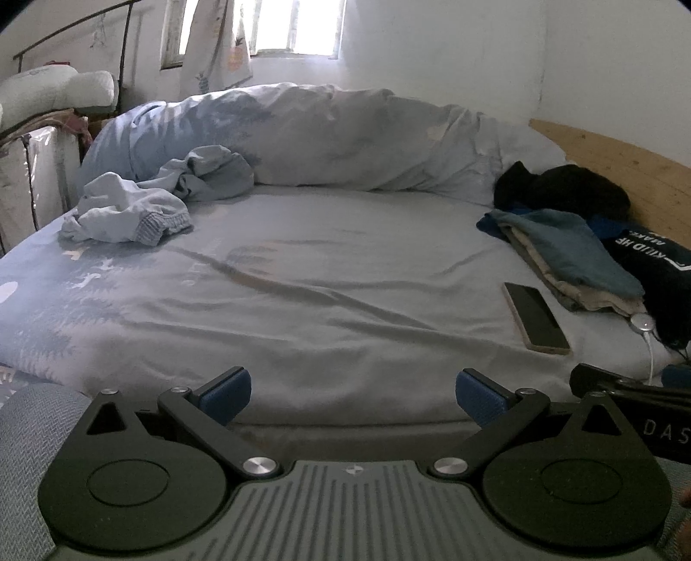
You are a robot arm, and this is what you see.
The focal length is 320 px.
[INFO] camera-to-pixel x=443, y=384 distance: 304 millimetres
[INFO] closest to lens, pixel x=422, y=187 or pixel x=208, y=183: pixel x=208, y=183
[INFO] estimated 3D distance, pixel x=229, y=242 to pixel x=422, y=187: 625 millimetres
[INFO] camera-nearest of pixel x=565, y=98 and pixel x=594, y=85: pixel x=594, y=85
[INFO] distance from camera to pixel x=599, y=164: 928 millimetres
